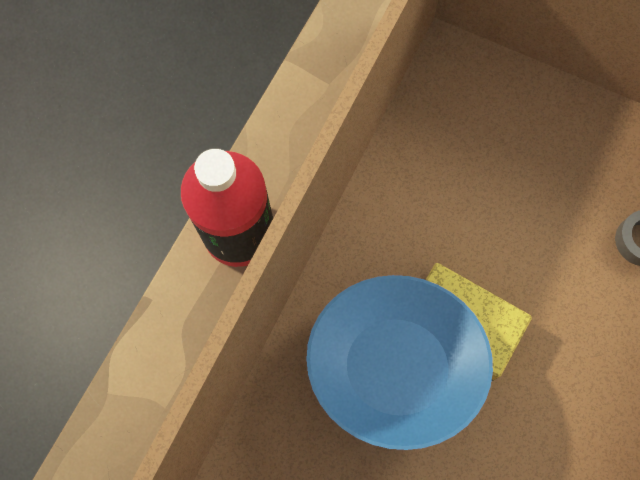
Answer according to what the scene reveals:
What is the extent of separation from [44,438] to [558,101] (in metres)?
1.127

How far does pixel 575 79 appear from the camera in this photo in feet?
2.598

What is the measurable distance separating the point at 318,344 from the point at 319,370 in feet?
0.074

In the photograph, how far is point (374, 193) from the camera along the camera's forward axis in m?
0.760

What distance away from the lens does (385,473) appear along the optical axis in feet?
2.249

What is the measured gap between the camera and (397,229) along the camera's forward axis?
74.9cm

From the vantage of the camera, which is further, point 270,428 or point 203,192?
point 270,428

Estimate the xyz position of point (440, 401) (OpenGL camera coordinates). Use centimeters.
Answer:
(9.9, -13.3, -65.0)

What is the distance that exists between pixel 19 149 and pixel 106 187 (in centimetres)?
20.5

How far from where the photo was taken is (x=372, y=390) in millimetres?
657

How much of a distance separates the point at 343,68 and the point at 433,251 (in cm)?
21.1

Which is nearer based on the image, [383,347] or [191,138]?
[383,347]

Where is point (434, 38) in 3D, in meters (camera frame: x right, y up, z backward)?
(0.117, 0.206, -0.808)

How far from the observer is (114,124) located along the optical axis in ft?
5.402

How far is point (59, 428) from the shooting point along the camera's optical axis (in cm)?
146.9

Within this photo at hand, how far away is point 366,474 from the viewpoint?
68.5 cm

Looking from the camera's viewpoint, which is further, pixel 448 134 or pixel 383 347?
pixel 448 134

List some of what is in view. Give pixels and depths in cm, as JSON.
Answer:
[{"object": "bottle", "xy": [227, 205], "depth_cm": 62.1}]
